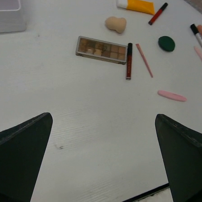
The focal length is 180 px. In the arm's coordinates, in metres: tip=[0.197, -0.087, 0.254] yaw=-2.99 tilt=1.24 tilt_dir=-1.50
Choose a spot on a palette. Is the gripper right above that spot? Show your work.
Palette: pixel (101, 49)
Where the gripper would land: (81, 142)
Error right in the image ≈ 0.034 m
Error up in the image ≈ 0.228 m
Image right, in the arm's axes = (cos(yaw), sin(yaw)) = (cos(-2.99), sin(-2.99)) = (-0.989, -0.151)
Image up, in the arm's axes = (-sin(yaw), cos(yaw)) = (0.151, -0.989)
Move = error right · image right + error up · image up = 0.034 · (-0.989, -0.151) + 0.228 · (0.151, -0.989) = (0.001, -0.231) m
New position = tip + move = (0.197, -0.087) + (0.001, -0.231) = (0.198, -0.318) m
Length of the move = √(0.001² + (-0.231)²) = 0.231 m
Lined up (within 0.02 m)? 0.231 ≥ 0.02, so no
